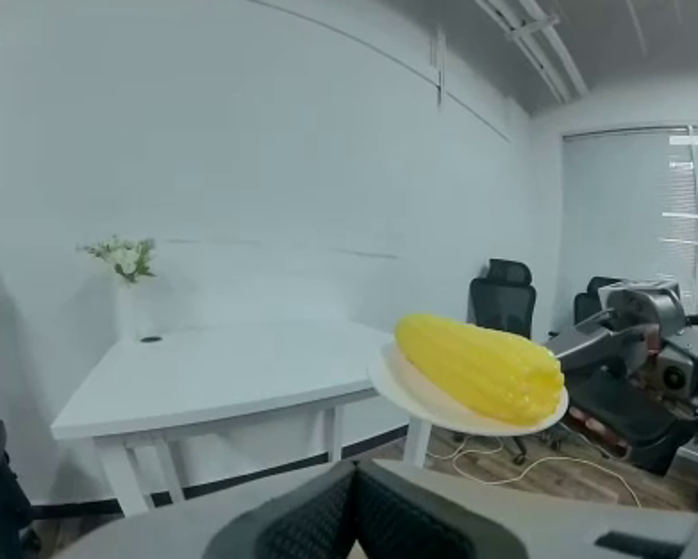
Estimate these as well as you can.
### Please compute the straight-line distance between point 493,315 and the white table at 222,368. Measure in centimeters. No need to be exact. Answer "None" if you can't see it.
178 cm

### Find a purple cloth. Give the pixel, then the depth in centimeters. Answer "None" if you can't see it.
None

### whats closer to the camera point 540,118 or point 413,216
point 413,216

### In this picture, how far from the camera is the corn? Measure in centimeters. No need to be exact. Answer "None" if you can't see it.
12 cm

